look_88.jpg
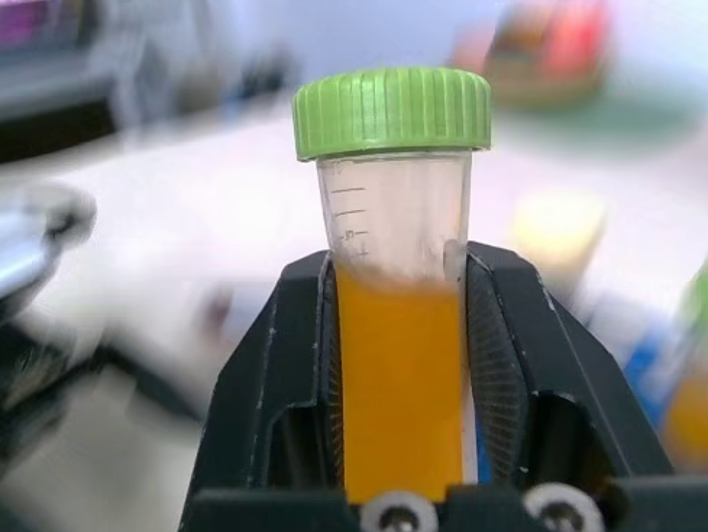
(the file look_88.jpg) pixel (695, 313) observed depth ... 18 centimetres
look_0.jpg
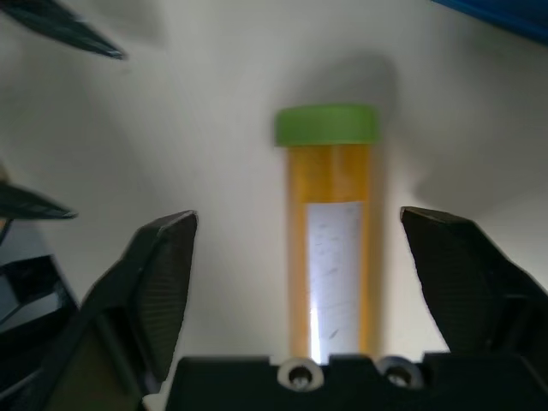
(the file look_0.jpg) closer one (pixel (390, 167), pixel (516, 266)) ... pixel (516, 266)
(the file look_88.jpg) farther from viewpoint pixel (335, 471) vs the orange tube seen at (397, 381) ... the orange tube seen at (397, 381)
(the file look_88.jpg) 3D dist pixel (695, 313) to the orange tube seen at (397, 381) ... 13 centimetres
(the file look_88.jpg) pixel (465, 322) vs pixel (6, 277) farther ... pixel (6, 277)
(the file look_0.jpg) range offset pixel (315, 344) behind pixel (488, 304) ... 5 centimetres
